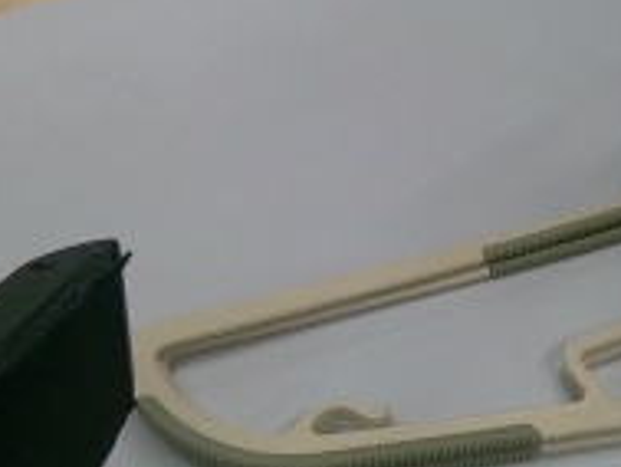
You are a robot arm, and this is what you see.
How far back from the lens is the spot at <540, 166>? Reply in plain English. Looking through the camera, the spot at <540, 166> is about 32.1 cm away.
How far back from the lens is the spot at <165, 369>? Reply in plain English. Looking through the camera, the spot at <165, 369> is about 24.0 cm away.
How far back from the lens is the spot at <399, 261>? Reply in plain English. Looking through the camera, the spot at <399, 261> is about 27.2 cm away.
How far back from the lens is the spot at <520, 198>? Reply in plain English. Looking through the camera, the spot at <520, 198> is about 30.5 cm away.
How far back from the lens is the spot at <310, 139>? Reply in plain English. Looking through the camera, the spot at <310, 139> is about 33.8 cm away.
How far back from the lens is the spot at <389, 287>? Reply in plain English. Looking through the camera, the spot at <389, 287> is about 26.3 cm away.
